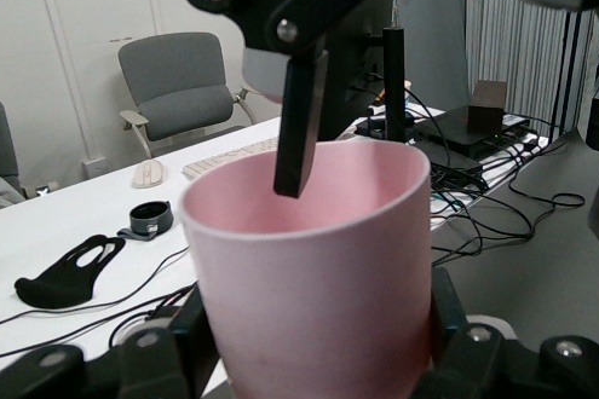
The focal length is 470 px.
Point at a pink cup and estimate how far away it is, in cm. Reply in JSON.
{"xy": [315, 281], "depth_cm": 9.6}
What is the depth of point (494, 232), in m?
0.825
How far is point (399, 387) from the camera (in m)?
0.118
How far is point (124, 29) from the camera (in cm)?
204.1
